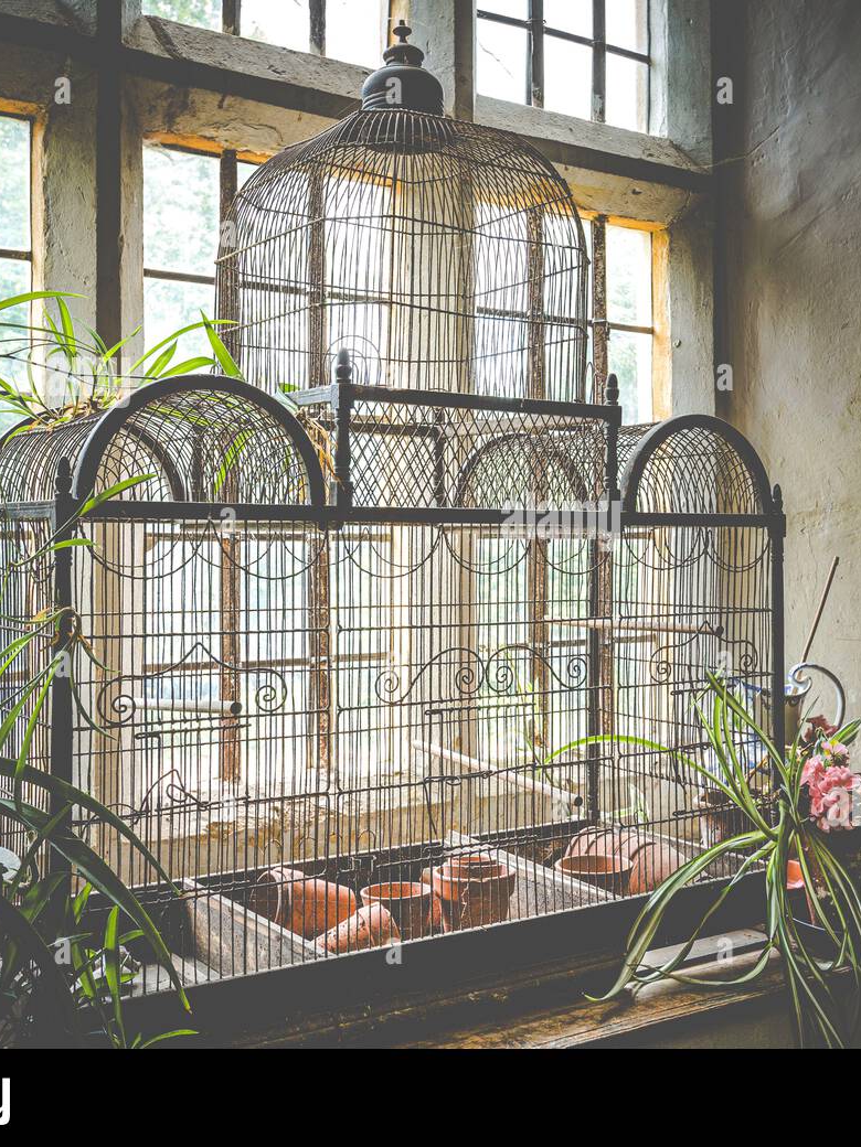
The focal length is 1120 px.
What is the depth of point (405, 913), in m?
2.52
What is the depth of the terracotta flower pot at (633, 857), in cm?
289.5
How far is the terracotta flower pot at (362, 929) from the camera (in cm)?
231.8
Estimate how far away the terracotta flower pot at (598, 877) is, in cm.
281.2
